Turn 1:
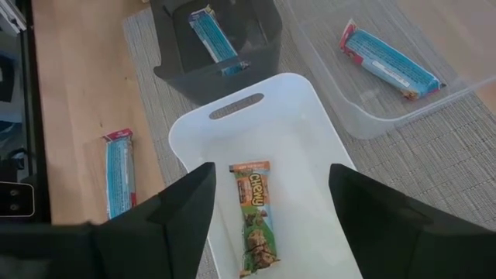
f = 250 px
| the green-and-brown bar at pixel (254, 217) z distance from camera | 9.8 in |
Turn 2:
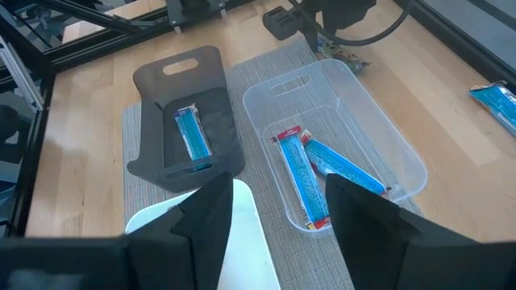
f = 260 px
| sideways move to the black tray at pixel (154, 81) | 7.1 in to the left |
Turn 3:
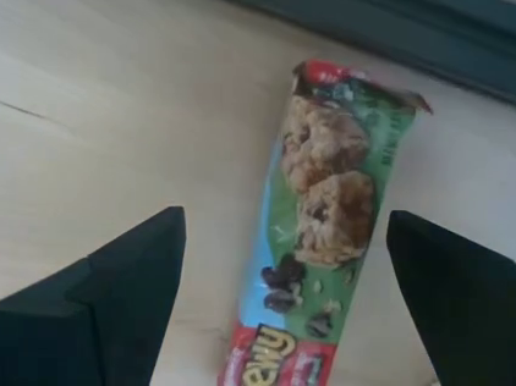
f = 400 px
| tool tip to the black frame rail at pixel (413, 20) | 2.5 in |
